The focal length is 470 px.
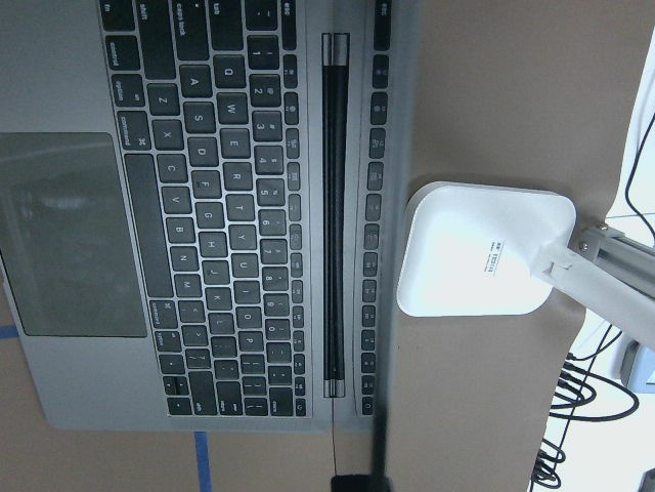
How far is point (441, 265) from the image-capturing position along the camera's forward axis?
0.406 meters

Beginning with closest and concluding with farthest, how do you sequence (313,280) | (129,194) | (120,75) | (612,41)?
(120,75) → (129,194) → (313,280) → (612,41)

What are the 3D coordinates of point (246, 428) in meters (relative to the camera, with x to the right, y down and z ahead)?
(-0.070, 0.156, 0.409)

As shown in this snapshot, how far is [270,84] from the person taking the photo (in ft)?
0.955

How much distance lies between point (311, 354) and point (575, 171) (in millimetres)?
284

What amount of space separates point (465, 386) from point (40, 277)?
39.3 centimetres

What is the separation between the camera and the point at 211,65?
281 millimetres

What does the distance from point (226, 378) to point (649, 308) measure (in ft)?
1.040

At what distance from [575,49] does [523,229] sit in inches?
5.86

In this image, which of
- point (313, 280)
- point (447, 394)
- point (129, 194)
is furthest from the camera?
point (447, 394)

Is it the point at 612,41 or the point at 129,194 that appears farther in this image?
the point at 612,41

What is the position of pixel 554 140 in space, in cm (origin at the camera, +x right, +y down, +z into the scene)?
(19.3, -9.1, 40.4)

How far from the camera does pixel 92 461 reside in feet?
1.250

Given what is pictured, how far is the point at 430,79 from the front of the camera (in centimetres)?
34.8

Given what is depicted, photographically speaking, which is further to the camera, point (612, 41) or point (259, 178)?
point (612, 41)

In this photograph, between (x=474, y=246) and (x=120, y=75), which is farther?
(x=474, y=246)

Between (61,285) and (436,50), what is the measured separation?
30.5cm

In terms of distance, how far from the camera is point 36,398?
1.128 feet

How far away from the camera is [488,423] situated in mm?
521

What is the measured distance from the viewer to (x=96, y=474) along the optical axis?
387 millimetres

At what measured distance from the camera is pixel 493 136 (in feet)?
1.261

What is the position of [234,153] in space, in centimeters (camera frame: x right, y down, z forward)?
(-5.9, -6.0, 30.2)

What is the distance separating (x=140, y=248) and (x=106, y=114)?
0.087 meters
